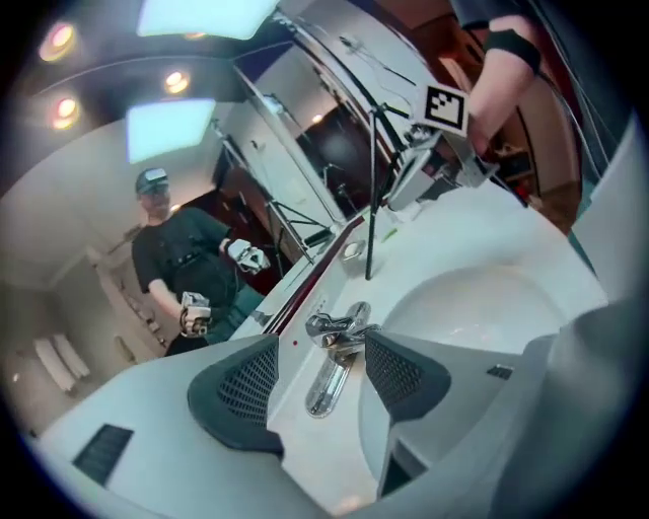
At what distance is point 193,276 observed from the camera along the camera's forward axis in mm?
622

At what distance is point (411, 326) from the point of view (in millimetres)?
258

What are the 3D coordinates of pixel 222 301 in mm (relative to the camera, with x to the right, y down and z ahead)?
(-526, 232, 705)

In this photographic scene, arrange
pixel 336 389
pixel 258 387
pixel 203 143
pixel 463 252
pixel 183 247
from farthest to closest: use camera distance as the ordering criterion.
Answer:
pixel 203 143 → pixel 183 247 → pixel 463 252 → pixel 336 389 → pixel 258 387

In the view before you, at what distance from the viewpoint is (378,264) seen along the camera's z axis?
494mm

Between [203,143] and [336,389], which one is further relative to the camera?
[203,143]

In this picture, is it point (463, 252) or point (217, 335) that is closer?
point (463, 252)

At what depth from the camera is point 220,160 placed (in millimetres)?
1218

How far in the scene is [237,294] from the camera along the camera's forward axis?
781 mm

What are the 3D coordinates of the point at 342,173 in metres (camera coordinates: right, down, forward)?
(0.113, -0.488, 0.821)

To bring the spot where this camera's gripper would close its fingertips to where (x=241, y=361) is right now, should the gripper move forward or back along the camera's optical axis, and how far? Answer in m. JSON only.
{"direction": "back", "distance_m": 0.051}

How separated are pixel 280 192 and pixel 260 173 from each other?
0.705ft

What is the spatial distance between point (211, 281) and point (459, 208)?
1.149m

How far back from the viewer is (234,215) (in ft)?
5.268

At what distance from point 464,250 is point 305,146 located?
0.933m

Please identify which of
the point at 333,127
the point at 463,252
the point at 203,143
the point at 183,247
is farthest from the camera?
the point at 203,143

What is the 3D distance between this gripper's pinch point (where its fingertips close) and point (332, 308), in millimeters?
332

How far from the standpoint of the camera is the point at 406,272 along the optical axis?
38.2cm

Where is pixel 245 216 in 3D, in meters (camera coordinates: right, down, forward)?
(-0.921, -0.494, 1.689)

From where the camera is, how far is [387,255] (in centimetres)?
49.9

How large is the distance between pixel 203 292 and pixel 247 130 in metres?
1.102

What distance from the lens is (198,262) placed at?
0.654m

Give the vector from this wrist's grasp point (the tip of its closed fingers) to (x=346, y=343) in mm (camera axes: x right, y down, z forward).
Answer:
(30, 84, 114)

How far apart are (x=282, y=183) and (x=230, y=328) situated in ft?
3.120

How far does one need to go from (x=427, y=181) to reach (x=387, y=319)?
0.884 feet

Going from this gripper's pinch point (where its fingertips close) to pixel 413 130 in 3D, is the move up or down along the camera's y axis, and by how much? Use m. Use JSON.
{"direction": "up", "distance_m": 0.248}

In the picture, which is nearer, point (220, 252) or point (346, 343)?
point (346, 343)
